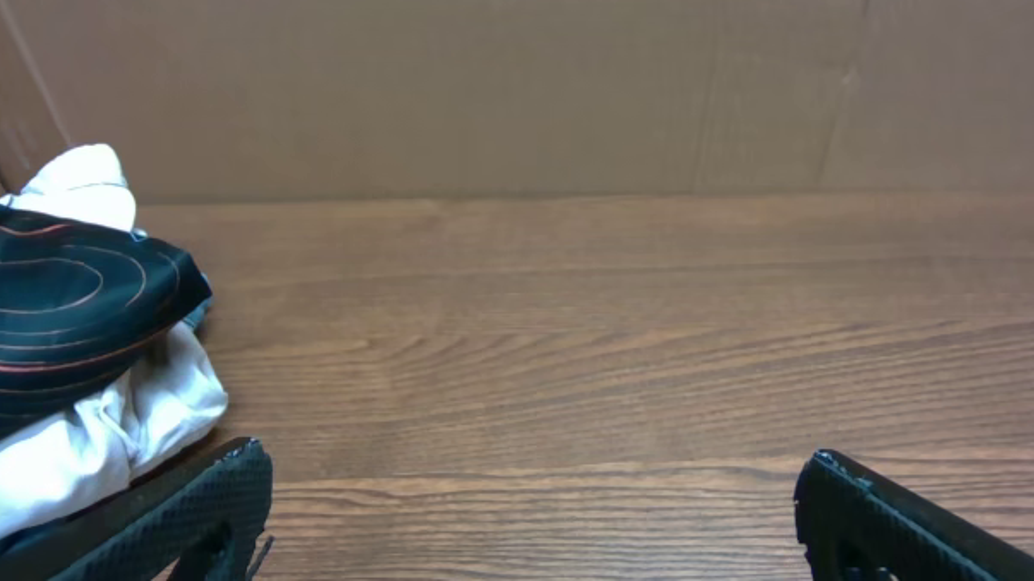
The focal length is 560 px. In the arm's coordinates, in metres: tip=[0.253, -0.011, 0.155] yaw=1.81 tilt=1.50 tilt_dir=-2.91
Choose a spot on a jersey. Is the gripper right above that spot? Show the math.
Jersey: pixel (74, 314)
Going straight down, the gripper lands: below the picture
Offset right in the picture ≈ -0.197 m
Offset up in the picture ≈ 0.129 m
Picture right, in the arm's axes = (cos(yaw), sin(yaw)) = (cos(1.81), sin(1.81)) = (-0.237, 0.972)
Picture up, in the arm's axes = (-sin(yaw), cos(yaw)) = (-0.972, -0.237)
Move = offset right * picture right + offset up * picture up = -0.197 * (-0.237, 0.972) + 0.129 * (-0.972, -0.237) = (-0.079, -0.222) m
New position = tip + move = (0.253, -0.011) + (-0.079, -0.222) = (0.174, -0.233) m
Distance to move = sqrt((-0.079)^2 + (-0.222)^2) = 0.236 m
Lined up (within 0.02 m)? 0.236 >= 0.02, so no
